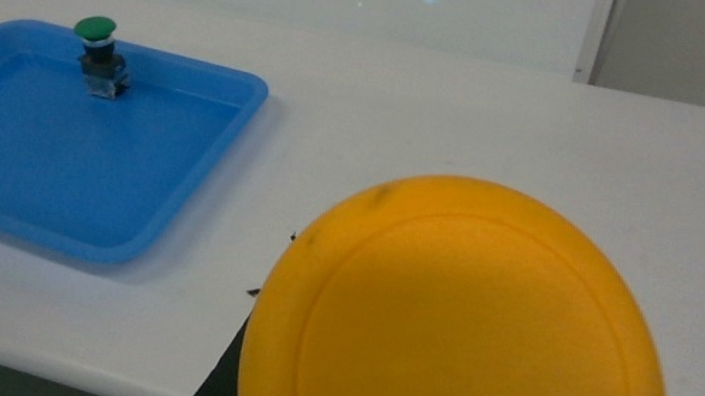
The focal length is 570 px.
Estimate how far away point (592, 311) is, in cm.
6.9
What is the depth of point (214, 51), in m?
0.662
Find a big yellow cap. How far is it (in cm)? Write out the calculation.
Location: (449, 333)
Opposite edges: (249, 321), (644, 321)
Size in the image = 644 - 249 = 395 px
Actual size ≈ 5.0 cm
Distance = focal length * actual size / size in the image = 570 * 5.0 / 395 = 7.2 cm
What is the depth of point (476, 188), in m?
0.077
